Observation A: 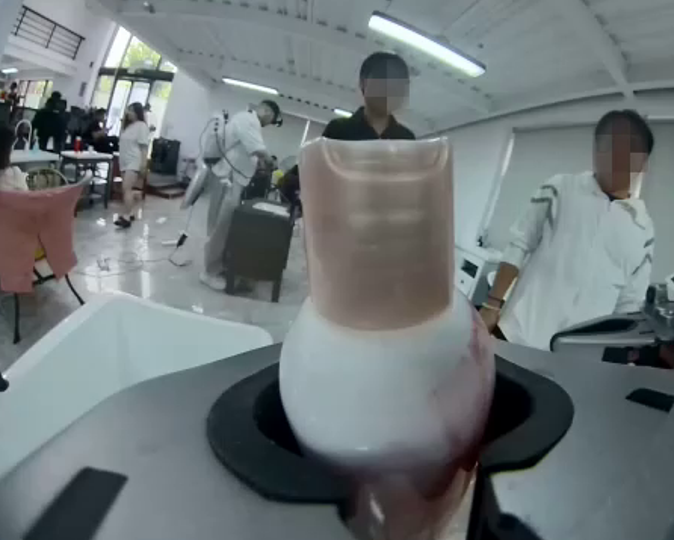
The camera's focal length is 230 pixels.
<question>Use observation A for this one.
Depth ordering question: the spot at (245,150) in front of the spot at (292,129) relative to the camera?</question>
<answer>Yes</answer>
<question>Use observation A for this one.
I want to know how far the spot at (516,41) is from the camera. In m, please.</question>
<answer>0.98 metres</answer>
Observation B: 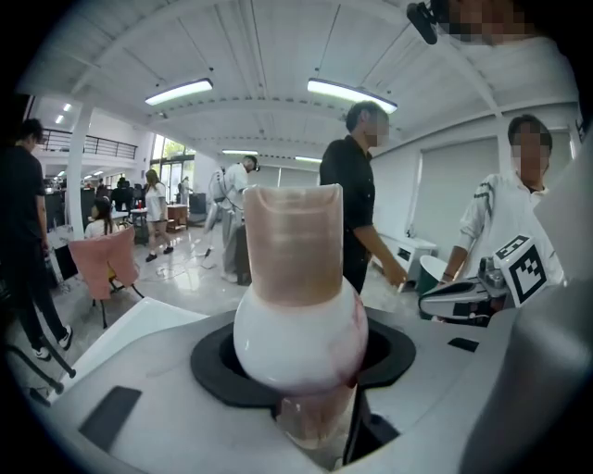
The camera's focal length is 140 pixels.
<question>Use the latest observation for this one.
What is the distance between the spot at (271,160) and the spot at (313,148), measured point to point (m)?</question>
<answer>1.82 metres</answer>
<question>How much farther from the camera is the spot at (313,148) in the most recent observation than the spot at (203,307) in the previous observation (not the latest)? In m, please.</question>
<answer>1.88 metres</answer>
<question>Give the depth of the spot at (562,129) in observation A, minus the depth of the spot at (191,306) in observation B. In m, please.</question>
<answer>0.33 metres</answer>
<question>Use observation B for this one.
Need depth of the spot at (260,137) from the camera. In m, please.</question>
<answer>3.16 metres</answer>
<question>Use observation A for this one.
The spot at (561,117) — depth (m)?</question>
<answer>1.36 metres</answer>
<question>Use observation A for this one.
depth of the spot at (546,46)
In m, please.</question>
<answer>0.83 metres</answer>
